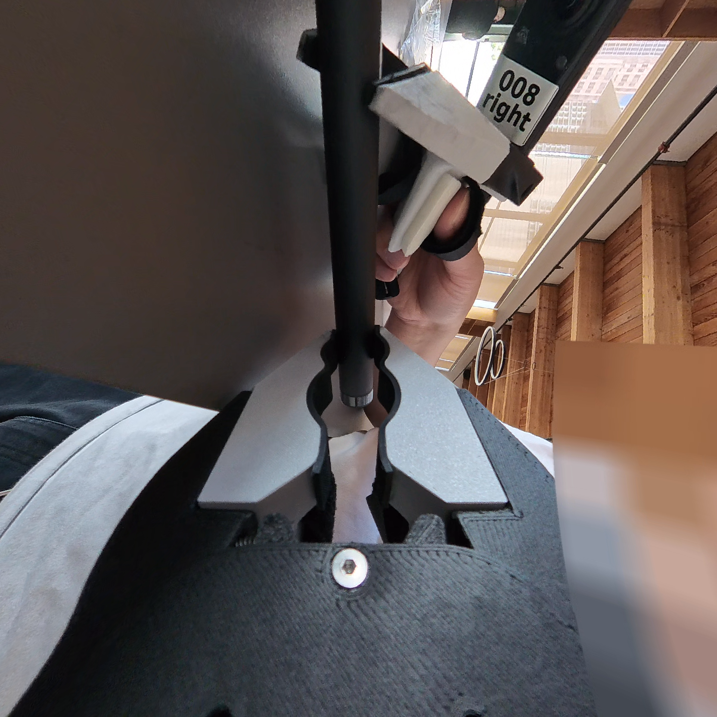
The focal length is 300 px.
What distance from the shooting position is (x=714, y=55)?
230.7cm

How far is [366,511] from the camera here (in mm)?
238

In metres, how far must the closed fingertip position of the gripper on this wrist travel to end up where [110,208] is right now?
0.11

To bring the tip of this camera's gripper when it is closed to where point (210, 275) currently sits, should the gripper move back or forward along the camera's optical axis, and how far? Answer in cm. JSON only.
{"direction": "back", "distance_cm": 7.2}

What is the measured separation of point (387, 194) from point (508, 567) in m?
0.15

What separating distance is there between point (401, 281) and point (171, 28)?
18.4cm

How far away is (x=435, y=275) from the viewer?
0.662ft

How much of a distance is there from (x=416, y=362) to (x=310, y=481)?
0.06 meters

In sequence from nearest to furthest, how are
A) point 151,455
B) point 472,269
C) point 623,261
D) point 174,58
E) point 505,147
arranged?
point 174,58 < point 505,147 < point 472,269 < point 151,455 < point 623,261

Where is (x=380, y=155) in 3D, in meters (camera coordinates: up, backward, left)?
(0.097, -0.143, -0.011)

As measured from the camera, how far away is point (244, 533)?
0.06 m

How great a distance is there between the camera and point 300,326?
15.0cm

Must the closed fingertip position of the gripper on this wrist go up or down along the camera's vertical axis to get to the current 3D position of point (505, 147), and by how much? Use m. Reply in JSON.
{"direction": "up", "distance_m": 0.061}

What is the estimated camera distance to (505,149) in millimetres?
108

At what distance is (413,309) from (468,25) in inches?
114.84

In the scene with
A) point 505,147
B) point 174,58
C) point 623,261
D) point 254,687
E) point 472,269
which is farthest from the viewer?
point 623,261

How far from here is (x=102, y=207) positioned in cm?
5.2

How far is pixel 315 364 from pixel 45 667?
0.08 meters

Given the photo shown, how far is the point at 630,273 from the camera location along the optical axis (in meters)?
3.58

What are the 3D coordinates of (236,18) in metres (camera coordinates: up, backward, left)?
(0.082, -0.073, 0.030)

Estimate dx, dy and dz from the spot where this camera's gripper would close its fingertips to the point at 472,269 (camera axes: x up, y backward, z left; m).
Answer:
(0.040, -0.031, -0.070)

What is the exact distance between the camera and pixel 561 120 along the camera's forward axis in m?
3.31

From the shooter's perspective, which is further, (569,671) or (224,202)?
(224,202)

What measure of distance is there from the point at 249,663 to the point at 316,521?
154 mm

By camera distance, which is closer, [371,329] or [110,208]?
[110,208]

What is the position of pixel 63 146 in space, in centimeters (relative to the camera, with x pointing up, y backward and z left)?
(3.2, -4.5, 4.4)

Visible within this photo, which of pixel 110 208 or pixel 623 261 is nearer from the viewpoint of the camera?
pixel 110 208
